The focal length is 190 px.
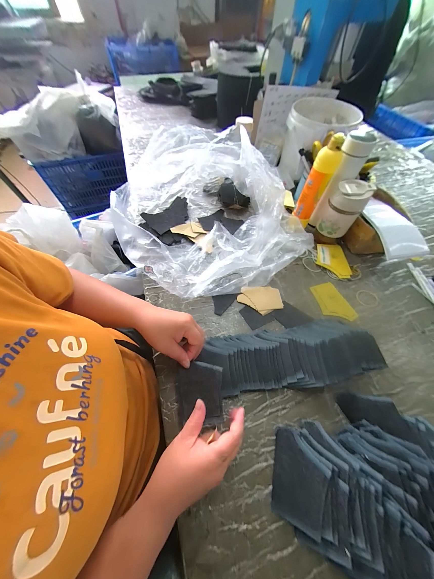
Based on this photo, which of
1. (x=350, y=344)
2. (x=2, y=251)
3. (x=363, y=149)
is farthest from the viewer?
(x=363, y=149)

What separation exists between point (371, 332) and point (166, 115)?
4.165 feet

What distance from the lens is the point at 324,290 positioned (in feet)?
1.551

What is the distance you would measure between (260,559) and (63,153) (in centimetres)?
158.3

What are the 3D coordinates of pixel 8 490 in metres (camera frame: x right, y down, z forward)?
(-0.157, 0.152, 0.143)

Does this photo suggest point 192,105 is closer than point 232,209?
No

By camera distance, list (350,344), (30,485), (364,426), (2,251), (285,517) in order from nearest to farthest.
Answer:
(30,485)
(2,251)
(285,517)
(364,426)
(350,344)

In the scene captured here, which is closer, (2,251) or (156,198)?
(2,251)

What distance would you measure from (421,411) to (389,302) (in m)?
0.228

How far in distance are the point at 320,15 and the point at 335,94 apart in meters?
0.247

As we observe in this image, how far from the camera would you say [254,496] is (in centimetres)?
27.9

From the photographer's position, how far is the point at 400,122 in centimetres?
161.7

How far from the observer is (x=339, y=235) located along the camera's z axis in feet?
1.683

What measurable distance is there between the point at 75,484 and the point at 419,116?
2.902 meters

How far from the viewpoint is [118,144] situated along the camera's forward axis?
41.62 inches

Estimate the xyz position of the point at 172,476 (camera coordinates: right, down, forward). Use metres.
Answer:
(-0.053, 0.223, 0.227)

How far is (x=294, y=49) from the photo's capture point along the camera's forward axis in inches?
23.62

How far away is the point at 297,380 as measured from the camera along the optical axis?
34.4 centimetres

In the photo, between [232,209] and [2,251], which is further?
[232,209]

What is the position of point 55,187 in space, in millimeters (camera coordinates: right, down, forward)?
(-980, -618, 1157)

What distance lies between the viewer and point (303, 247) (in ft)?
1.449

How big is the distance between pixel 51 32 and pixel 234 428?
9.650 feet

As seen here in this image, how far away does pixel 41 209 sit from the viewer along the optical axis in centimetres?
66.8
